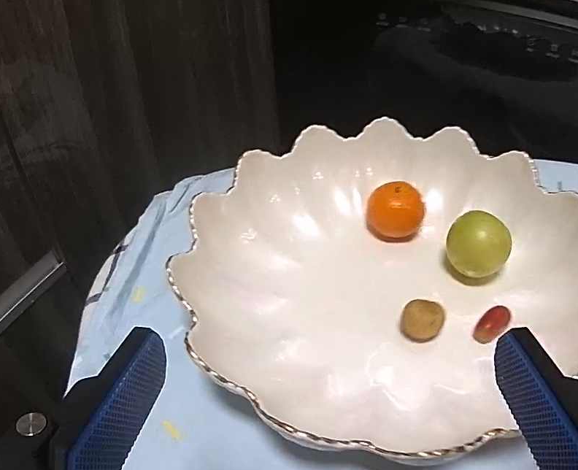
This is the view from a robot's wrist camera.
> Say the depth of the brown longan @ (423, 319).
268 millimetres.
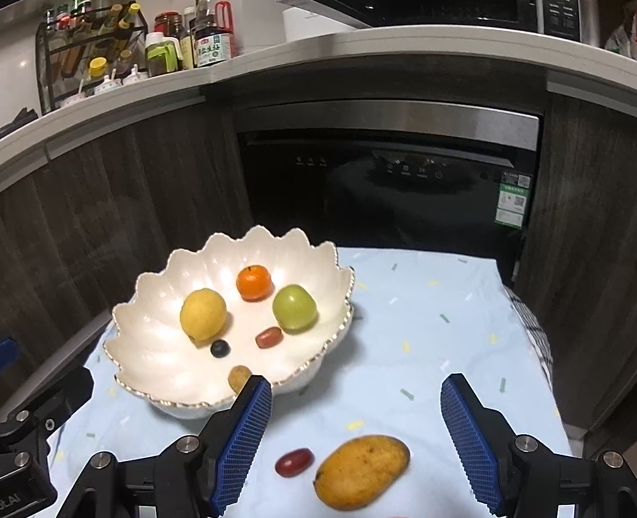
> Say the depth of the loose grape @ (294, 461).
216 millimetres.
